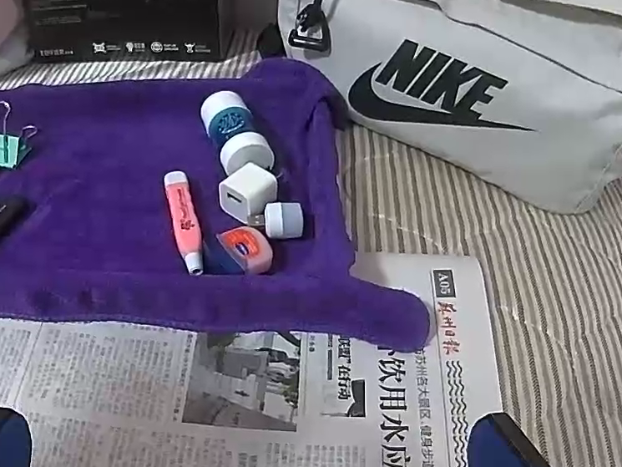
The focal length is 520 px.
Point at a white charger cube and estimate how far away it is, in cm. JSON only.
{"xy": [245, 191], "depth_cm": 32.8}
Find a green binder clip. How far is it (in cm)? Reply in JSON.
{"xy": [5, 149], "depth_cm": 38.2}
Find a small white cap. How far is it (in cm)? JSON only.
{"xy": [283, 219], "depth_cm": 31.8}
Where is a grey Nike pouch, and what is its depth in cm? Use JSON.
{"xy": [491, 40], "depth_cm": 30.7}
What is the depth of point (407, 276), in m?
0.313
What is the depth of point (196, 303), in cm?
28.1
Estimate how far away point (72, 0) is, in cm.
44.5
